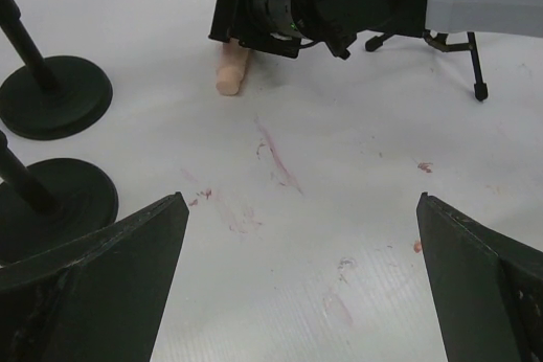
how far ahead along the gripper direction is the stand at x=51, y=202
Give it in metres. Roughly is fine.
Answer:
approx. 0.11 m
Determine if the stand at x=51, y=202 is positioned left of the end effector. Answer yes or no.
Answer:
yes
